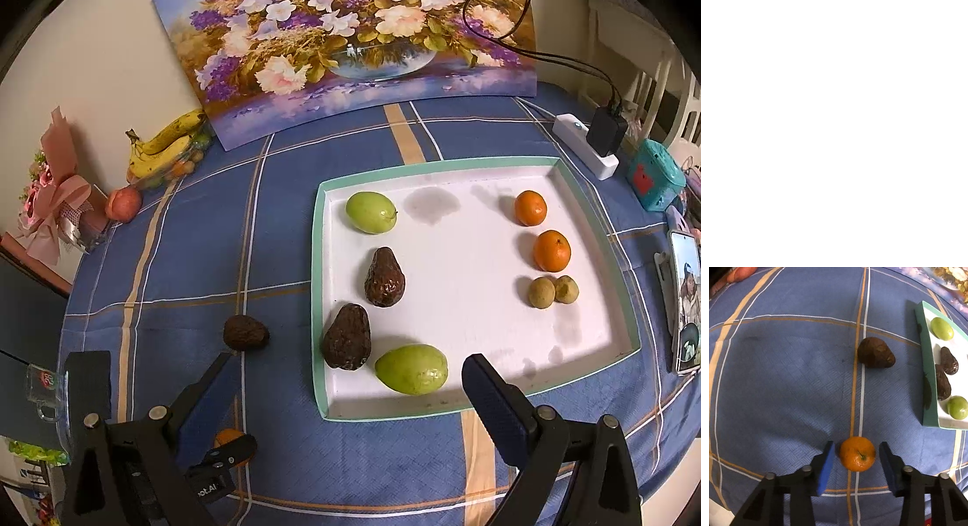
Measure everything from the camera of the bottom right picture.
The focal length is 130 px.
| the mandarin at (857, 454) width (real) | 36 mm. |
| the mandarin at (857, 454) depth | 112 mm. |
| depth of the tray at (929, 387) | 145 mm. |
